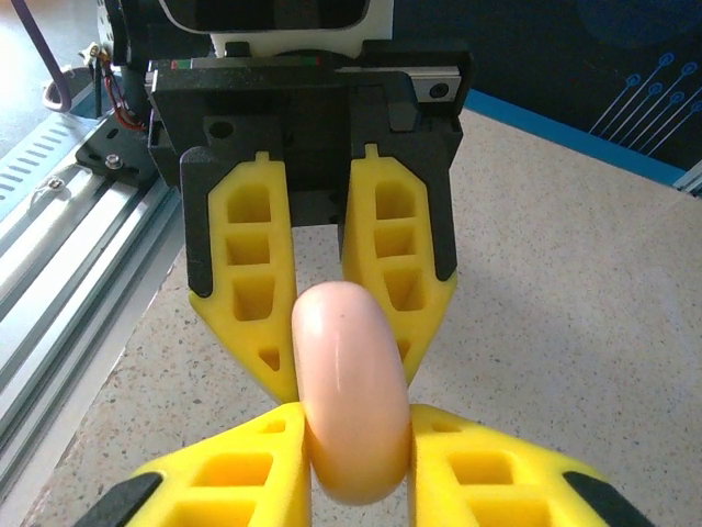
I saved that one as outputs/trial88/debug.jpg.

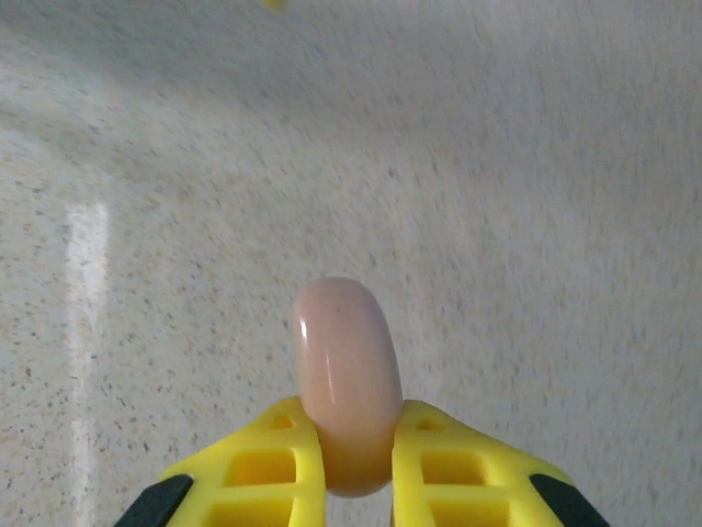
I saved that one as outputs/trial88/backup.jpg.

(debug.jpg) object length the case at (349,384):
4 centimeters
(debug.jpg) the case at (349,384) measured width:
2 centimeters
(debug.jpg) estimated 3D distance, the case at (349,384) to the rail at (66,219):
37 centimeters
